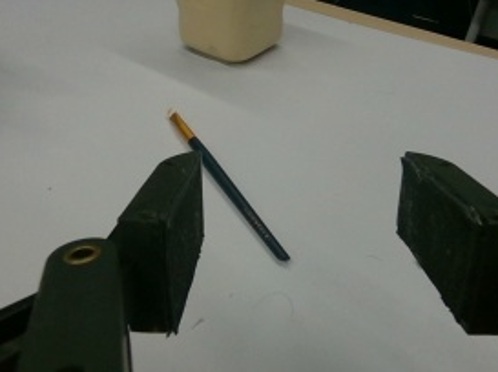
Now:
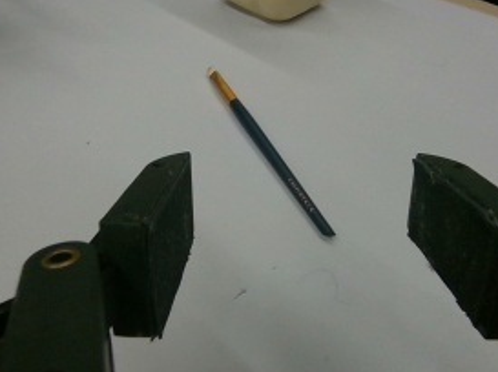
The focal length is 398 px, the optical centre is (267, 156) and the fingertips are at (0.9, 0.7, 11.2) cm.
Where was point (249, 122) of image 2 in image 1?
[207, 158]
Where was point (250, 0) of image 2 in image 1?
[209, 45]
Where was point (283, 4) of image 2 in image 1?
[239, 46]
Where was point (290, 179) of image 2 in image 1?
[246, 208]
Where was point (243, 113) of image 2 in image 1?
[200, 150]
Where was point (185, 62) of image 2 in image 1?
[145, 107]
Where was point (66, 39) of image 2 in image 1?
[30, 93]
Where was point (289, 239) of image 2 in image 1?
[245, 266]
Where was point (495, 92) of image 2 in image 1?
[442, 114]
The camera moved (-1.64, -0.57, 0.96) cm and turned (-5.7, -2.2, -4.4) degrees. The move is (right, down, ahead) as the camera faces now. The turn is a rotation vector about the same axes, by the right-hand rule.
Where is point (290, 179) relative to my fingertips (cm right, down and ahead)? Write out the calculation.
Same point in image 1: (246, 208)
Lens distortion: small
Corrected for the turn = (246, 208) rotated by (5.7, 2.2, 4.4) degrees = (259, 167)
Shift in x = 259 - 290 = -31 px
Pixels from centre = 259 - 267 = -8 px
Depth = (focal length × move right - pixels from centre × move ahead) / shift = (398 × (-1.64) - (-8) × 0.96) / (-31) = (-652.72 - (-7.68)) / (-31) = -645.04 / (-31) = 20.8 cm
Right of the camera = (x - centre x) × depth / focal length = (290 - 267) × 20.8 / 398 = 1.2 cm
Down from the camera = (y - centre y) × depth / focal length = (179 - 156) × 20.8 / 398 = 1.2 cm
Offset = (right, down, depth) - fingertips = (1.2, 1.2, 20.8) - (0.9, 0.7, 11.2) = (0.3, 0.5, 9.6) cm
Is that point where the fingertips would close? no
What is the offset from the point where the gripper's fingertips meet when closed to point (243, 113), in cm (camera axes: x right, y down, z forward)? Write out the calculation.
Same point in image 1: (200, 150)
Lens distortion: small
Corrected for the turn = (200, 150) rotated by (5.7, 2.2, 4.4) degrees = (217, 106)
Shift in x = 217 - 243 = -26 px
Pixels from centre = 217 - 267 = -50 px
Depth = (focal length × move right - pixels from centre × move ahead) / shift = (398 × (-1.64) - (-50) × 0.96) / (-26) = (-652.72 - (-48)) / (-26) = -604.72 / (-26) = 23.3 cm
Right of the camera = (x - centre x) × depth / focal length = (243 - 267) × 23.3 / 398 = -1.4 cm
Down from the camera = (y - centre y) × depth / focal length = (113 - 156) × 23.3 / 398 = -2.5 cm
Offset = (right, down, depth) - fingertips = (-1.4, -2.5, 23.3) - (0.9, 0.7, 11.2) = (-2.3, -3.2, 12.1) cm
Is that point where the fingertips would close? no
